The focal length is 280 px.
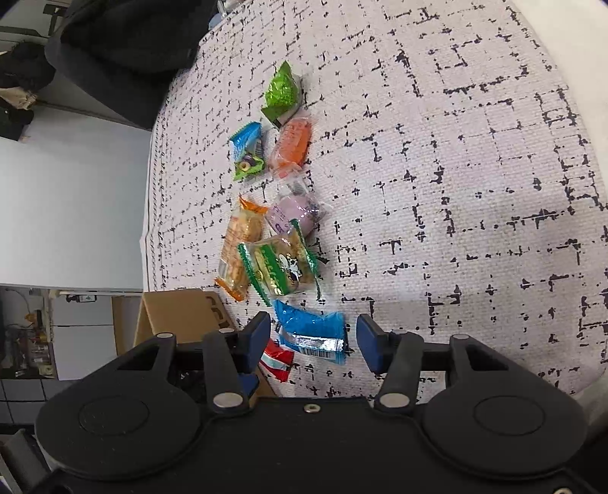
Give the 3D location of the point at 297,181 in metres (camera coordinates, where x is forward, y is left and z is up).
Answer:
(0.234, 0.013, 0.058)

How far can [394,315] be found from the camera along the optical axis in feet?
0.602

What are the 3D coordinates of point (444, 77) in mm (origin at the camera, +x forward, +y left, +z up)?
(162, -96, 125)

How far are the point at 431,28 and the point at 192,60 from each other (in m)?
0.447

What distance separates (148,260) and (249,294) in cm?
31.9

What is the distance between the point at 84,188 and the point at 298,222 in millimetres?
1438

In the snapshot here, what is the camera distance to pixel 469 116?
6.04 inches

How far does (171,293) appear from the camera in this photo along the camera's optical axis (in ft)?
0.928

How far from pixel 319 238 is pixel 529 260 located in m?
0.156

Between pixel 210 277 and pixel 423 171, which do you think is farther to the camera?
pixel 210 277

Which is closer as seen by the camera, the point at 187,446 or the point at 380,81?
the point at 187,446

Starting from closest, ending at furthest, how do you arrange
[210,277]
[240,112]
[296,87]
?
[296,87], [240,112], [210,277]

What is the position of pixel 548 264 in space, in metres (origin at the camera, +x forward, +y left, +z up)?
(0.126, -0.141, -0.008)

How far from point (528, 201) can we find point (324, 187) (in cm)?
15.4

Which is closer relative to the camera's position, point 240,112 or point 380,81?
point 380,81

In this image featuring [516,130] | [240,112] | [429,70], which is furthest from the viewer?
[240,112]

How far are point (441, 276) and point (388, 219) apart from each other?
2.07 inches

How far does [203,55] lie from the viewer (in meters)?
0.401

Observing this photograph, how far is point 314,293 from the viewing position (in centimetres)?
22.8

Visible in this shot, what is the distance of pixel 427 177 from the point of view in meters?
0.172

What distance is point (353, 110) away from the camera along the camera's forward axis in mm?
209

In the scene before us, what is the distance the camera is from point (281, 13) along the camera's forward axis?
285 millimetres

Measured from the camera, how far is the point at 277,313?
23.0cm
